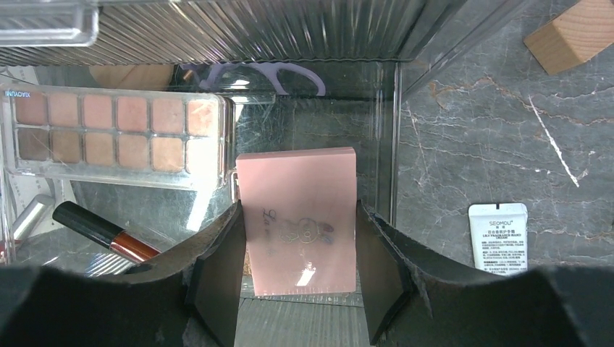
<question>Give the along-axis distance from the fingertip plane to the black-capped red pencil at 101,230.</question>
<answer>0.7 cm</answer>
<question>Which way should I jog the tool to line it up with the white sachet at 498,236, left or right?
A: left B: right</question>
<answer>B</answer>
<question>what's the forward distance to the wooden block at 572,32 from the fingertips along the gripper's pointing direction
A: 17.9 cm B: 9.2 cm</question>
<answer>B</answer>
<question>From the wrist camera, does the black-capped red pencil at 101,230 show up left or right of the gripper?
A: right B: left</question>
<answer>B</answer>
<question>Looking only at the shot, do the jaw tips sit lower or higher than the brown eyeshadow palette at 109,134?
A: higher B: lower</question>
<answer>B</answer>
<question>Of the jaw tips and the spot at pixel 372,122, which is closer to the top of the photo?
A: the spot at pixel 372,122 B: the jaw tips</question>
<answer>A</answer>
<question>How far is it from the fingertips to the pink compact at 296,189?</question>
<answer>1.3 cm</answer>
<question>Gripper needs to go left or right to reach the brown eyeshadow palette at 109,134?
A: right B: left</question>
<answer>B</answer>
